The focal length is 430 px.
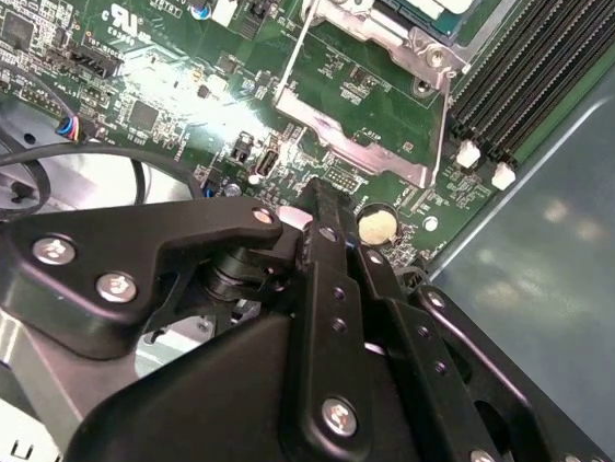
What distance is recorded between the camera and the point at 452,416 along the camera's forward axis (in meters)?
0.07

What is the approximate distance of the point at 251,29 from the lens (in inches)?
6.26

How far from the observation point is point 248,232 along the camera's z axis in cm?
10.5

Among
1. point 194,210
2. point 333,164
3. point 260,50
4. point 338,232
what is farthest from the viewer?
point 333,164

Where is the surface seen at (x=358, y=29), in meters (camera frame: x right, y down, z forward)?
(0.020, -0.081, 0.173)

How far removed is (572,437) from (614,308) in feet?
0.23

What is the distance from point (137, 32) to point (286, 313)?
145 millimetres

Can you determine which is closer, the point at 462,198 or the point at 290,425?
the point at 290,425

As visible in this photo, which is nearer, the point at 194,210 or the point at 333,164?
the point at 194,210

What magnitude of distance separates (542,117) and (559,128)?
0.01 meters

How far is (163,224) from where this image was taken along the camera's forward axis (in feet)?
0.29

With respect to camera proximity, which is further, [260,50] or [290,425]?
[260,50]

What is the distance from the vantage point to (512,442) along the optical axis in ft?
0.30

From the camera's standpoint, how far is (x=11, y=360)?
0.07 meters

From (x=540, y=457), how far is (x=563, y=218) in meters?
0.12

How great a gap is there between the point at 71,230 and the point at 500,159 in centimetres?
17.9

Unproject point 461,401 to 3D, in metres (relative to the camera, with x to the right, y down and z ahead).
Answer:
(0.028, 0.031, 0.079)

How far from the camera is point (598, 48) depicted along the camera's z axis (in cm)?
18.0

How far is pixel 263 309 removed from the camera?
11.4 centimetres

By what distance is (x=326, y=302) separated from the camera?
0.289 ft

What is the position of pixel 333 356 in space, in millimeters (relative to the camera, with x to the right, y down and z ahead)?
(4, 22, 75)

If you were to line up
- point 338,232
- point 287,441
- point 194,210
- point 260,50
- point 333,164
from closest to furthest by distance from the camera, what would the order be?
1. point 287,441
2. point 194,210
3. point 338,232
4. point 260,50
5. point 333,164

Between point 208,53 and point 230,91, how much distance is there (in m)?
0.02
